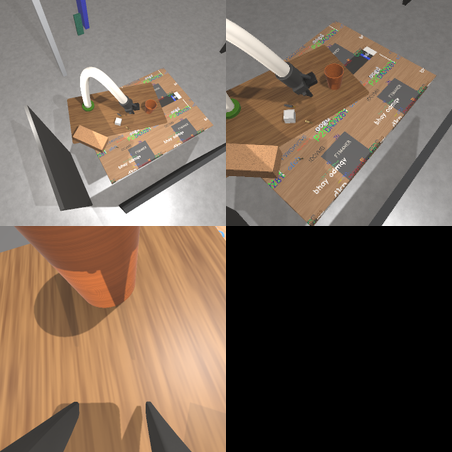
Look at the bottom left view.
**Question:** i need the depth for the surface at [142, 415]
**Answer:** Estimated at 3.8in.

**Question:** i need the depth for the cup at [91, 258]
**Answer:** Estimated at 3.1in.

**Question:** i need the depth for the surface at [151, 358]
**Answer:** Estimated at 4.3in.

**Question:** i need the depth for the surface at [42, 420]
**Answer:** Estimated at 4.4in.

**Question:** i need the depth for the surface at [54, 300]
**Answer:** Estimated at 5.9in.

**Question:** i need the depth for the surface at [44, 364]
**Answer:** Estimated at 5.0in.

